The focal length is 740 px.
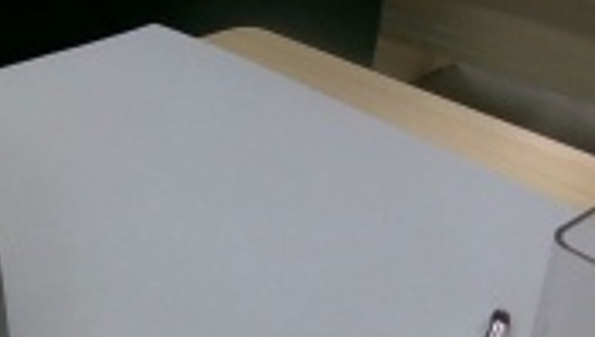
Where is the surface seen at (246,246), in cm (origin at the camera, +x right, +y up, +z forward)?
(-2.5, -3.8, 35.8)

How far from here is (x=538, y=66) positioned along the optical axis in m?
1.58

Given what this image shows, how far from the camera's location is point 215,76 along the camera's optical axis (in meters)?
0.54

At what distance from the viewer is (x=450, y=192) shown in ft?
1.33

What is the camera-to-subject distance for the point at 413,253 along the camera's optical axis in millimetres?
354

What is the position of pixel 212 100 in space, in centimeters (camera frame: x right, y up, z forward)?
(-5.7, 4.5, 50.1)

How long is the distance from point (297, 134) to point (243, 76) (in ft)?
0.32

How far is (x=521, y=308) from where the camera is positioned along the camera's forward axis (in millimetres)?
320

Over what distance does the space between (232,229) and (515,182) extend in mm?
162

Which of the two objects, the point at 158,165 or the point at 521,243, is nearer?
the point at 521,243

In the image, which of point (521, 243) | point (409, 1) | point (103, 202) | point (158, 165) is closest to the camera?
point (521, 243)

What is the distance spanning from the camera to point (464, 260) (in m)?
0.35

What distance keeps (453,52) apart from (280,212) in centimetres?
141.1

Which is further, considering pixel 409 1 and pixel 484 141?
pixel 409 1

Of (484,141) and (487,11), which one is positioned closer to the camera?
(484,141)

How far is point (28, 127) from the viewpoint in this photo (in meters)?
0.47

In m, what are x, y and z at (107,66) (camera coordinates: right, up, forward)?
(-0.142, 0.075, 0.555)

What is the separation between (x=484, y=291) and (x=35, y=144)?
27.7 cm

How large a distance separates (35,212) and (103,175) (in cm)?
4.7

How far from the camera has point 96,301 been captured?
1.053ft

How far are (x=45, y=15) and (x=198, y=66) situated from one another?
43.6cm

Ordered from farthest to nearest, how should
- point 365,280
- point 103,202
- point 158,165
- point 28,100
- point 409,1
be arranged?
point 409,1, point 28,100, point 158,165, point 103,202, point 365,280

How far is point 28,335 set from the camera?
0.989 feet
